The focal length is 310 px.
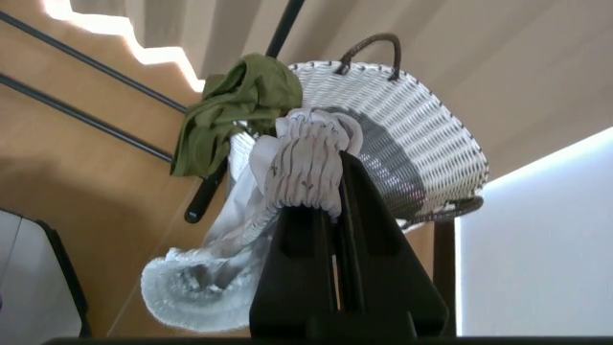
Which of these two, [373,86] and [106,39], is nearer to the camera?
[373,86]

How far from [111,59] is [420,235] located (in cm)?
110.0

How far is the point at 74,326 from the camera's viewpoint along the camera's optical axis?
39.2cm

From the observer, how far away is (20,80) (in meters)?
0.692

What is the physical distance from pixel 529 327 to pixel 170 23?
3.957 feet

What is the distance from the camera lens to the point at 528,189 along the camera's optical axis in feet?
2.785

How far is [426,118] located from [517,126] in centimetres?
31.6

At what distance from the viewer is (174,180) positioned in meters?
0.759

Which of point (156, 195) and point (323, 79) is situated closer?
point (323, 79)

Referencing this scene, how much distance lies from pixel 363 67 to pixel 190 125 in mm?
330

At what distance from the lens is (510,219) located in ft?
2.865

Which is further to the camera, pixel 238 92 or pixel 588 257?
pixel 588 257

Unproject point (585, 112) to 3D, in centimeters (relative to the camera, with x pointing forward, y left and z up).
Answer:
(71.0, -65.4, 14.0)

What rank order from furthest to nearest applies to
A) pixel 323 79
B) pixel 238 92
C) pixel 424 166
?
pixel 424 166
pixel 323 79
pixel 238 92

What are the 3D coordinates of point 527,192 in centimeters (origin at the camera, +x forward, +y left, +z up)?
(85.0, -61.7, -5.4)

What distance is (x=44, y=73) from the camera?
0.720 metres

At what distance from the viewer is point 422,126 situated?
2.255 feet

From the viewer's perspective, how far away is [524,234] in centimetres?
82.5

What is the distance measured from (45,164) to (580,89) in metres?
1.183

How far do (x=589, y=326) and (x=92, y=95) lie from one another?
1.231m

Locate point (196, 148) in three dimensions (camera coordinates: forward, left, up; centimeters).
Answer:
(44.1, 15.3, 3.5)

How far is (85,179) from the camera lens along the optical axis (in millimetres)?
677

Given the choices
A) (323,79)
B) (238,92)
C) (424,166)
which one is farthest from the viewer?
(424,166)
